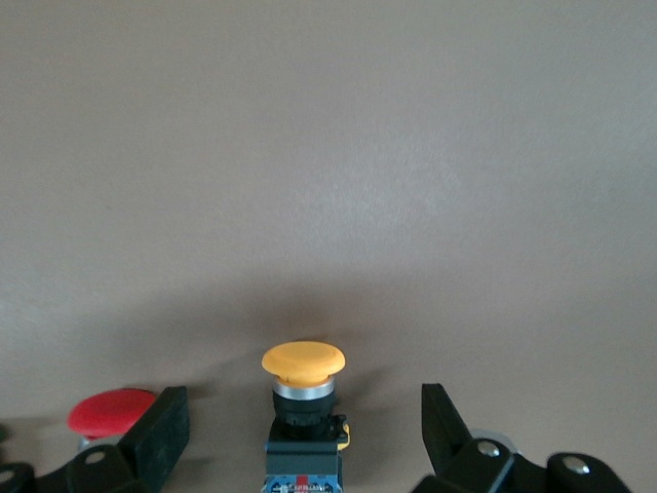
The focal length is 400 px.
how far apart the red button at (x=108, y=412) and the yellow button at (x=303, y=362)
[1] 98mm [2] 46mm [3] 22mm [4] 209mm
[1] 98mm
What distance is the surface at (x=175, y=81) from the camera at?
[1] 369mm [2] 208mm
[2] 208mm
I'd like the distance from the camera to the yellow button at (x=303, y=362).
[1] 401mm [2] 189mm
[2] 189mm
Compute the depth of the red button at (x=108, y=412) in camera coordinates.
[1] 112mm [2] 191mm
[2] 191mm
